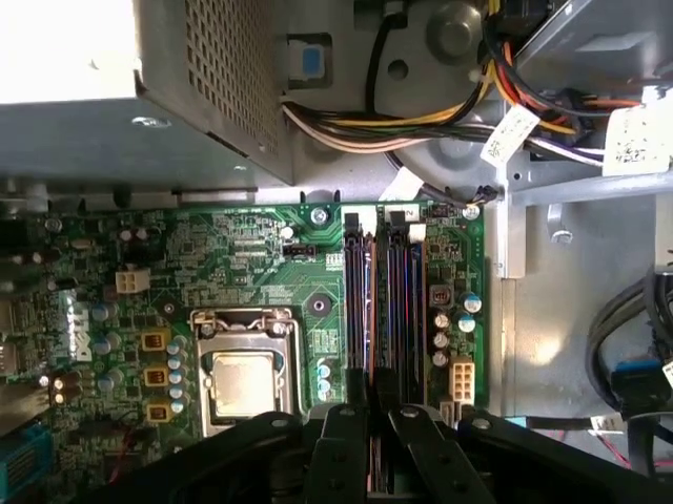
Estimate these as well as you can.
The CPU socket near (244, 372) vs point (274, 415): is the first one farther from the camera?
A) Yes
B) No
A
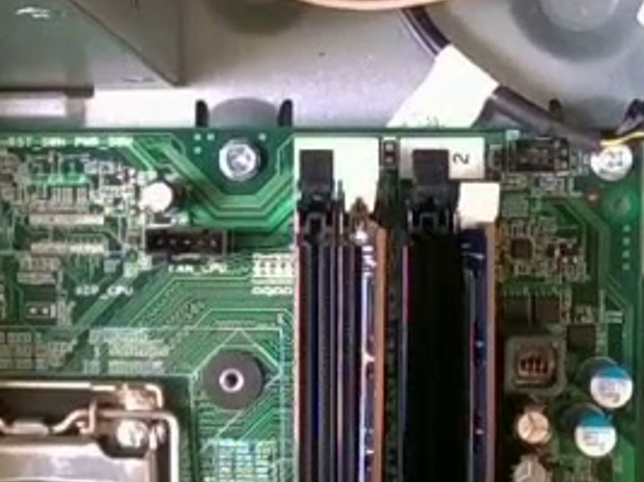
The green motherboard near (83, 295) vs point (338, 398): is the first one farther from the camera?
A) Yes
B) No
A
